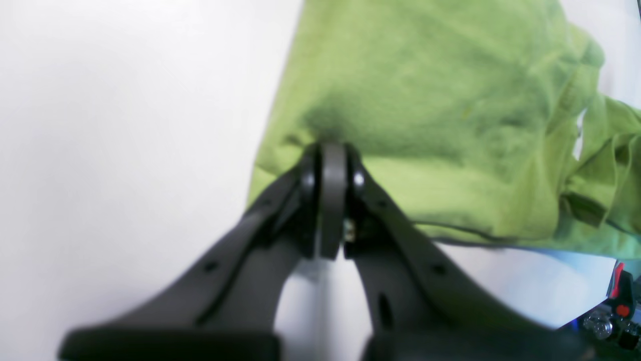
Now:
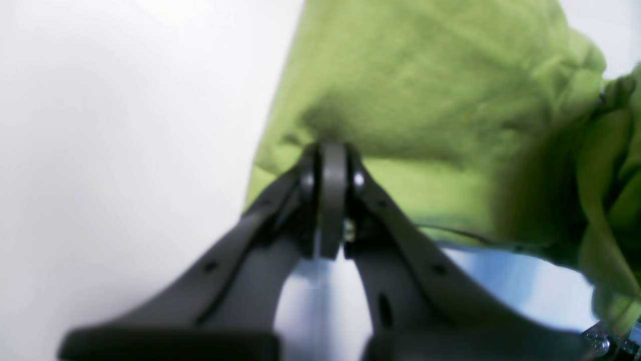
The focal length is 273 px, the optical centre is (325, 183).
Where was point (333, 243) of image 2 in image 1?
on the gripper
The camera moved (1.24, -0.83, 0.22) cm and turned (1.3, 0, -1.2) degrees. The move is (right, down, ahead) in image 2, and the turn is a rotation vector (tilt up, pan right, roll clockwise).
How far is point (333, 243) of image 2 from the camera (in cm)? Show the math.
Same point in image 1: it moves with the camera, so can't triangulate
Depth by eye ≈ 9.9 cm
